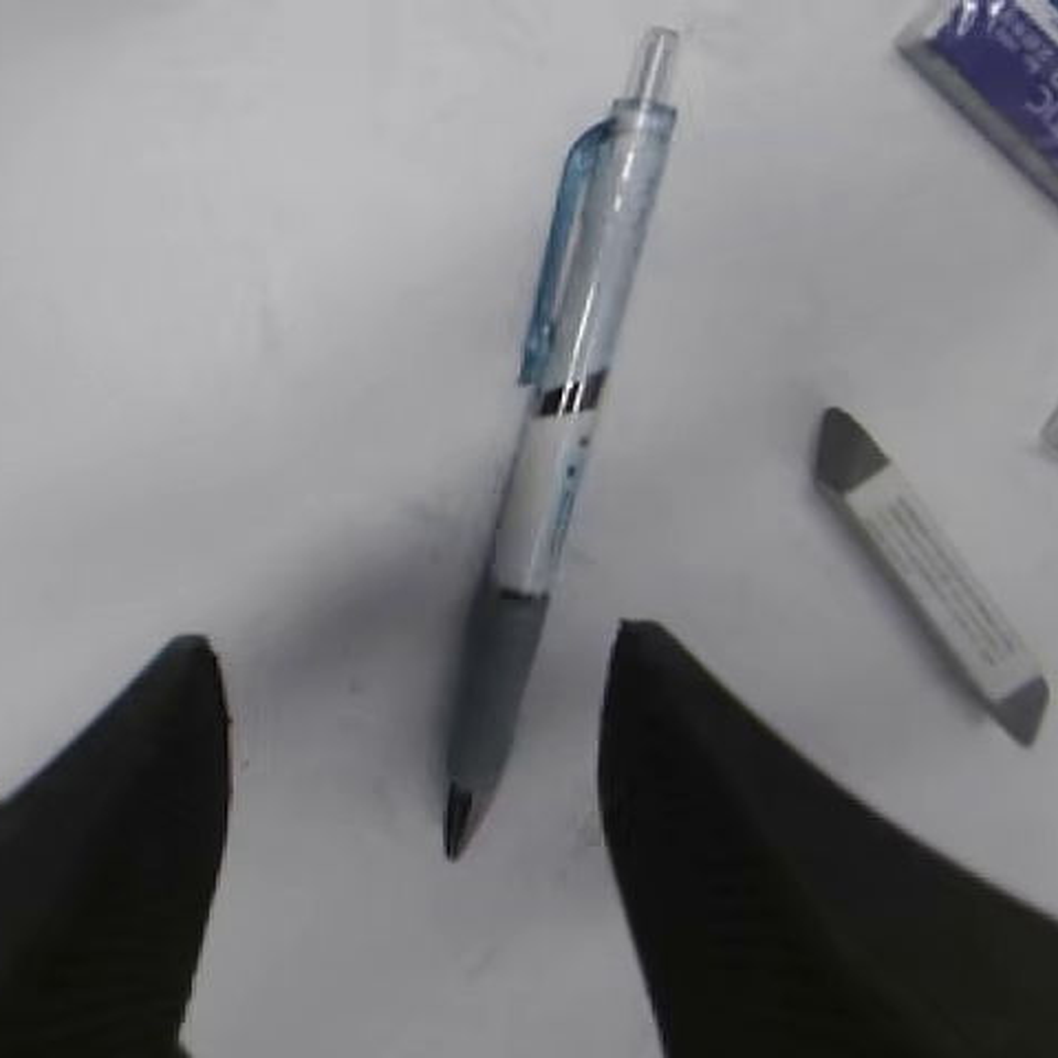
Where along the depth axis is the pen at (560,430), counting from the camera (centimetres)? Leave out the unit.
17.2
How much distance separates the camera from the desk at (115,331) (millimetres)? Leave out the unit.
179
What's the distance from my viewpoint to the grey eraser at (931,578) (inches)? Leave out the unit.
7.1
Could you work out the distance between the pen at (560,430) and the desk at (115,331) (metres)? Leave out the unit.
0.075
